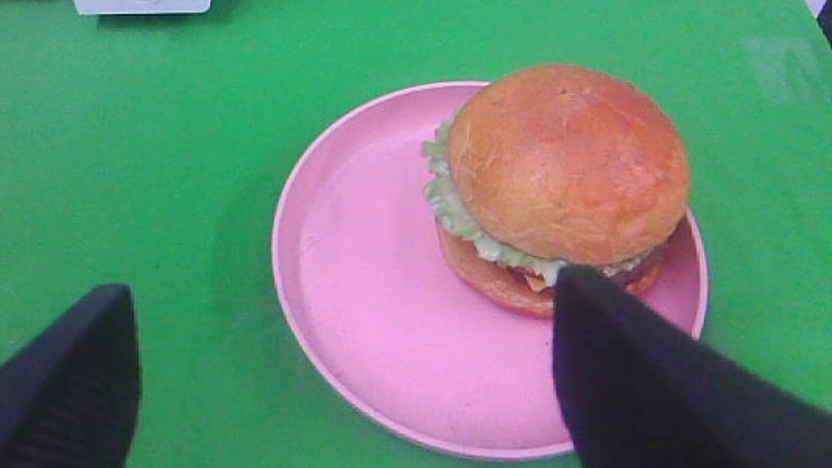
> how far left or right do the fingers have to go to be in line with the pink plate at column 365, row 294
0.021 m right.
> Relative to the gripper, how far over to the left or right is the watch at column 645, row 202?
Watch not found.
